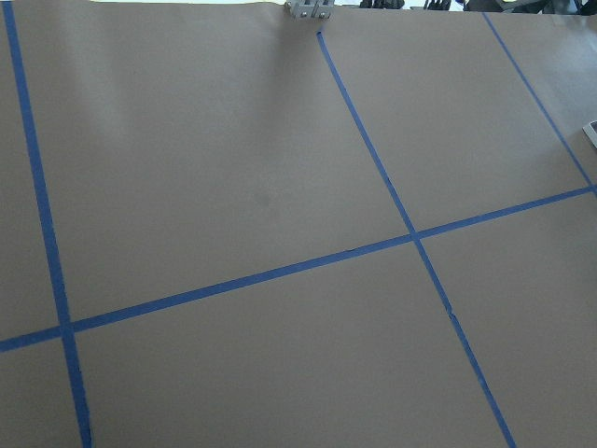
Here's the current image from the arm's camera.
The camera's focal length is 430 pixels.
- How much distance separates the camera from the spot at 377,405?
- Roughly 44.6 centimeters.
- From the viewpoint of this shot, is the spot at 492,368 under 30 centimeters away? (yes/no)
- No.
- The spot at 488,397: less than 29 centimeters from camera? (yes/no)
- No.
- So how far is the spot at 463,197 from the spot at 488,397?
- Roughly 26.6 centimeters.
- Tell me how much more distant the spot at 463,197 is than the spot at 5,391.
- Roughly 26.6 centimeters.
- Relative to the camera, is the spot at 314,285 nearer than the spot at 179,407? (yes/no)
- No.
